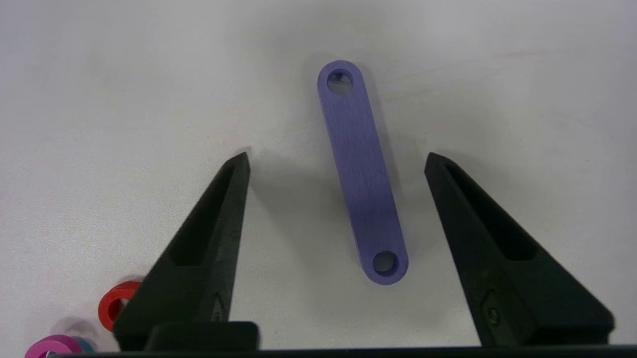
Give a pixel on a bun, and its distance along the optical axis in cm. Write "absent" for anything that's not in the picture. absent
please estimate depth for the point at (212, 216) The depth is 9.1 cm.
